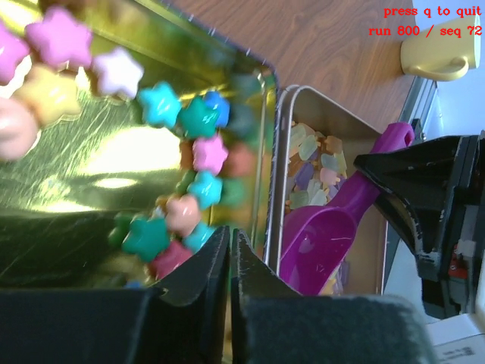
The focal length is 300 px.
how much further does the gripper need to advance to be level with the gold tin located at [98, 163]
0.9 inches.

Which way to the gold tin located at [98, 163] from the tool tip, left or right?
Left.

